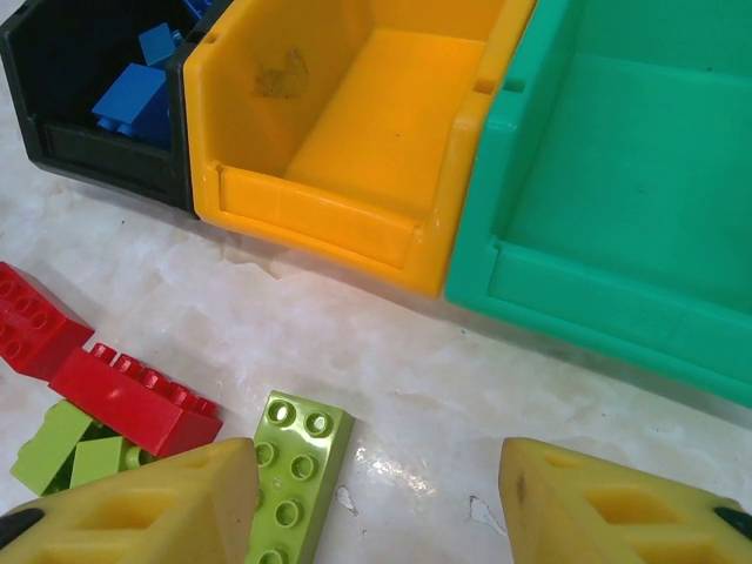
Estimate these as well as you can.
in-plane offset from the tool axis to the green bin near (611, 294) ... Right 0.076 m / up 0.005 m.
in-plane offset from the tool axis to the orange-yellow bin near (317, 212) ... Left 0.024 m / up 0.018 m.
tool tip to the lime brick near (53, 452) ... 0.152 m.
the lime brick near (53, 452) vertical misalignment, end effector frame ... Down 0.062 m.
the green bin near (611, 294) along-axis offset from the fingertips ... 0.065 m.
